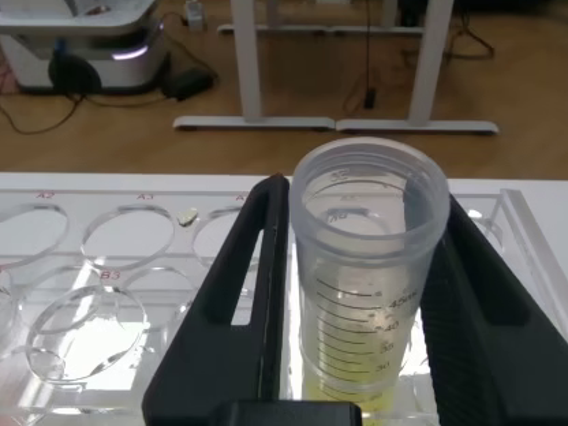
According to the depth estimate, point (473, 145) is 1.5 m from the camera.
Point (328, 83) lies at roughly 1.9 m from the camera.
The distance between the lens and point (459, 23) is 2.4 m.
